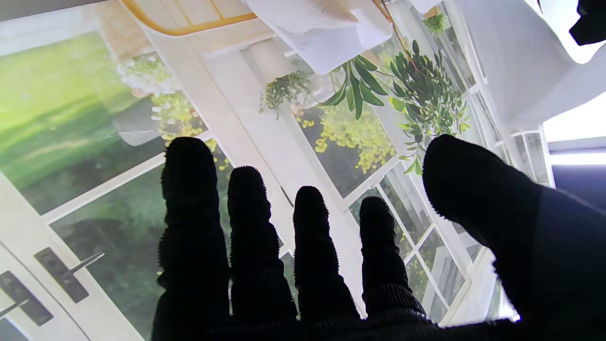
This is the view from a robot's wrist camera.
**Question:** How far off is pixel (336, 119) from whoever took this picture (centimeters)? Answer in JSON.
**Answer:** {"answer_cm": 48.8}

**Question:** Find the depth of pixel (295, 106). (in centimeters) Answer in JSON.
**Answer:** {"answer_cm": 44.9}

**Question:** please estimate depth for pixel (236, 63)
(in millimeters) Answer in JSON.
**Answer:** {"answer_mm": 411}

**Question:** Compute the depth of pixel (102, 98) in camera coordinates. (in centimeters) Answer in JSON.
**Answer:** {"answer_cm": 32.7}

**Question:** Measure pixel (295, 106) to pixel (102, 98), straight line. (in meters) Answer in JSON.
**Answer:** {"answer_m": 0.270}

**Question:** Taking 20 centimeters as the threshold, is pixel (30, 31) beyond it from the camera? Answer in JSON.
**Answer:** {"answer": true}

